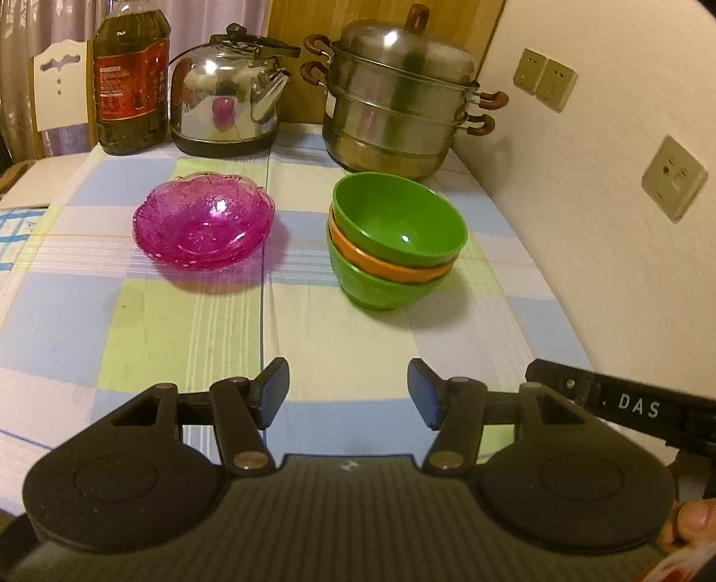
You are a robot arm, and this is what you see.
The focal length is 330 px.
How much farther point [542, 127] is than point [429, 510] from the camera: 46.6 cm.
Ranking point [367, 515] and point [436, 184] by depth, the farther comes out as point [436, 184].
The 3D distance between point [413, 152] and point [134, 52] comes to 53.9 cm.
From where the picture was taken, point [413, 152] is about 55.1 cm away.
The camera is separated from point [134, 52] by 37.9 cm.
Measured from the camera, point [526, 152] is 56.4 cm away.
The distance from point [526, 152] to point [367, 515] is 69.6 cm.
